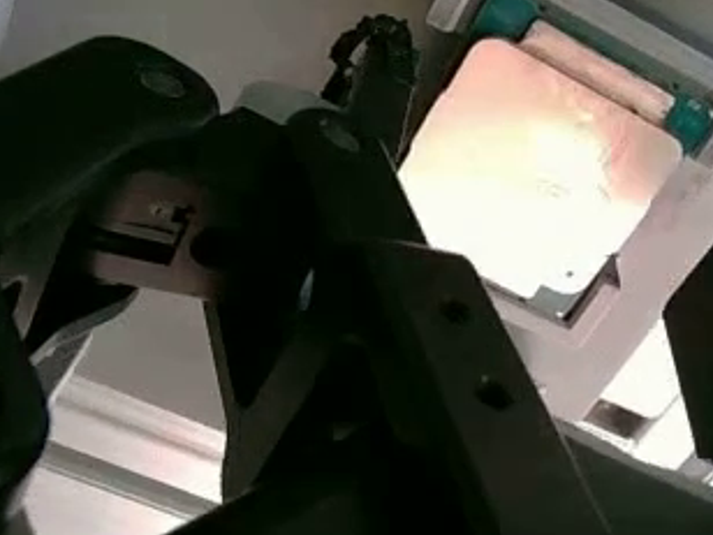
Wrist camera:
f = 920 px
Prompt: Find which of pixel (633, 482) and pixel (621, 274) lies farther from the camera.
Response: Pixel (621, 274)

Prompt: Report the depth value at pixel (61, 5).
Response: 17.3 centimetres

Prompt: Estimate depth: pixel (10, 195).
Response: 8.8 centimetres

Prompt: Quick one: depth of pixel (153, 214)?
Response: 10.5 centimetres

Prompt: I need to know: is pixel (248, 56) over 9.9 centimetres from the camera? Return a boolean.
Response: True

